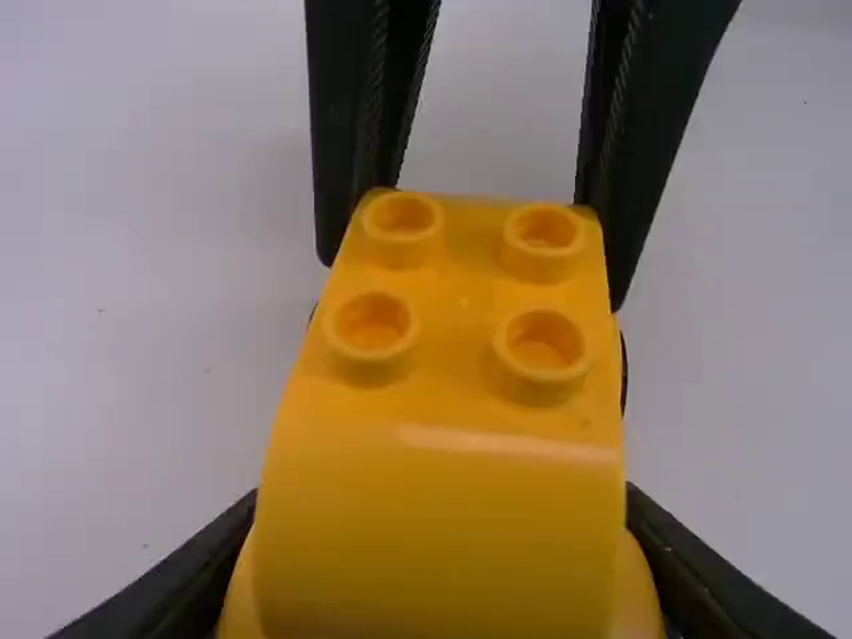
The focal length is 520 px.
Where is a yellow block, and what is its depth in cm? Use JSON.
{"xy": [442, 495], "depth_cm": 5.1}
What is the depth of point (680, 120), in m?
0.07
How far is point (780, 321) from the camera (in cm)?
14.2
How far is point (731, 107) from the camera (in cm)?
21.3
